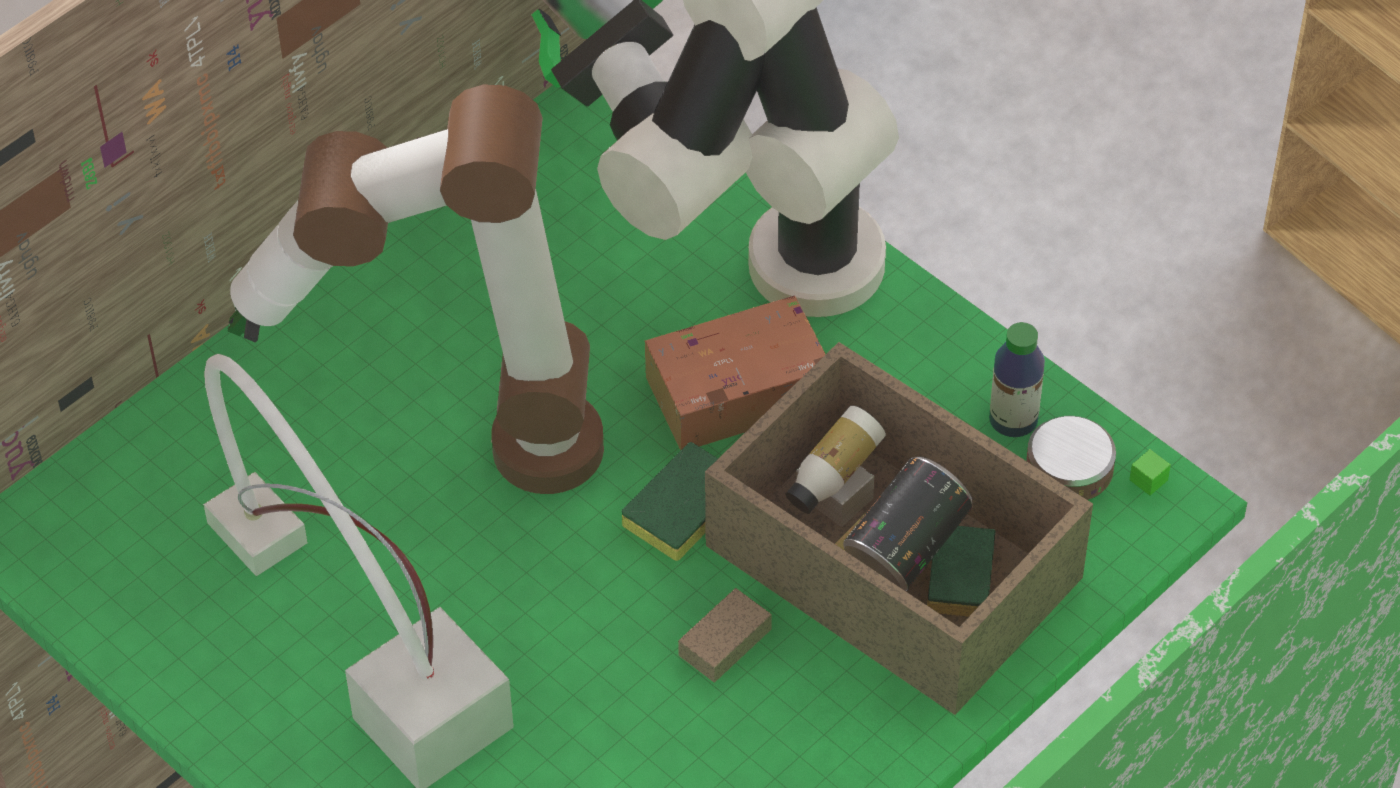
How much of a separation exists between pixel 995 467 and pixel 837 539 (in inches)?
6.95

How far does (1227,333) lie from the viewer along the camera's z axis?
15.407ft

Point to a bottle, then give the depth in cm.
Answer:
[835,458], 328.7 cm

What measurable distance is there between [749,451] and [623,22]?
47.0 centimetres

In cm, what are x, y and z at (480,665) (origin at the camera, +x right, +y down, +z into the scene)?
(-19.9, 24.6, 315.0)

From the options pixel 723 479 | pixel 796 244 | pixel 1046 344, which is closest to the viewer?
pixel 723 479

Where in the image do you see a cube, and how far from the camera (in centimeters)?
(1149, 472), 334.9 centimeters

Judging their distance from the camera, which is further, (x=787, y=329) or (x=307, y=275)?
(x=787, y=329)

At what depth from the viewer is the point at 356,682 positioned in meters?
3.14

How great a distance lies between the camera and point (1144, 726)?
9.052 ft

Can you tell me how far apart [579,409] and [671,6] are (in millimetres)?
1895

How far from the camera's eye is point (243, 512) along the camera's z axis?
3.32 metres

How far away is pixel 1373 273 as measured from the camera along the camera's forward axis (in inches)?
187.01

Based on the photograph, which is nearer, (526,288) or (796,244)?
(526,288)

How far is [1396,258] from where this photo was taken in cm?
476.6

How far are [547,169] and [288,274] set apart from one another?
0.53m

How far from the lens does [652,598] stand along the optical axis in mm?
3296

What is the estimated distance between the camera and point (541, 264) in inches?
124.00

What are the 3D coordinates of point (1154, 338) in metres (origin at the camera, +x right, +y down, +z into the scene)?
(0.613, -0.075, 4.692)
